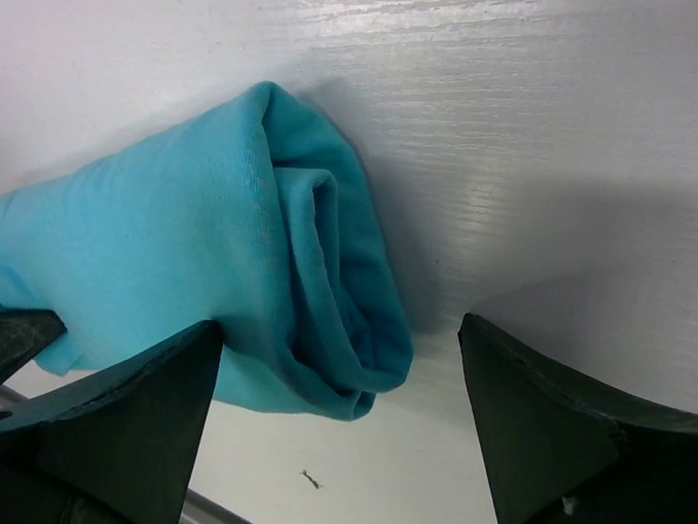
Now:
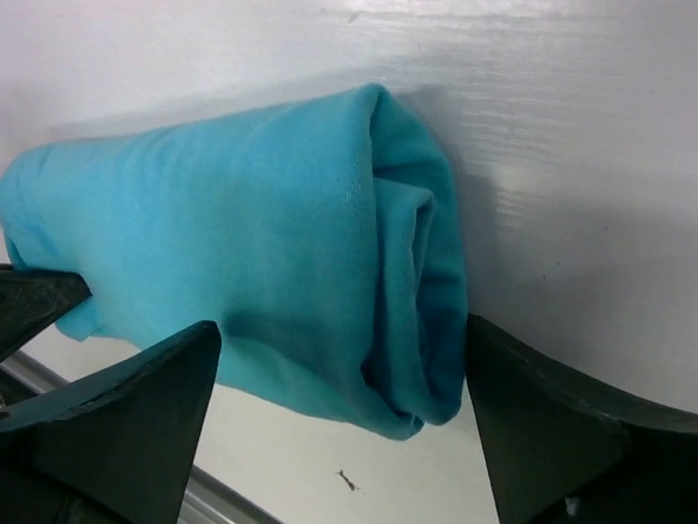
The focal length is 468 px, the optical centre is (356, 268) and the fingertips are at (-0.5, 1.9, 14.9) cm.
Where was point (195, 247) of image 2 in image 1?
[138, 258]
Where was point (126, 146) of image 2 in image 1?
[72, 177]
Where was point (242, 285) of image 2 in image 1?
[176, 285]
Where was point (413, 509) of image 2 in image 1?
[372, 501]
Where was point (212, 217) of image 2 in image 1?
[144, 226]
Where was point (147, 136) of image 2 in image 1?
[90, 165]
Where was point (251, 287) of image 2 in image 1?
[184, 286]
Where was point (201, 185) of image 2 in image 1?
[131, 198]
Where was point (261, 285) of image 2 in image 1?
[191, 282]
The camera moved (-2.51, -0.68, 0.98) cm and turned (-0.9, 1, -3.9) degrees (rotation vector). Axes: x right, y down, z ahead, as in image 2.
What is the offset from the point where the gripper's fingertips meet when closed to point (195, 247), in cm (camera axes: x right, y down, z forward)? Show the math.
Match in image 1: (138, 258)
Lens distortion: small
With the camera's turn undone = (138, 258) rotated by (0.9, -1, 3.9) degrees = (129, 235)
Disparity in x = 129 - 195 = -66 px
Pixels from centre = 129 - 356 = -227 px
Depth = (focal length · move right - pixels from centre · move ahead) / disparity = (468 · (-2.51) - (-227) · 0.98) / (-66) = (-1174.68 - (-222.46)) / (-66) = -952.22 / (-66) = 14.4 cm
Right of the camera = (x - centre x) · depth / focal length = (195 - 356) · 14.4 / 468 = -5.0 cm
Down from the camera = (y - centre y) · depth / focal length = (247 - 268) · 14.4 / 468 = -0.6 cm
Offset = (right, down, depth) - fingertips = (-5.0, -0.6, 14.4) - (-0.5, 1.9, 14.9) = (-4.5, -2.5, -0.5) cm
Would closing now pinch that exact spot? no
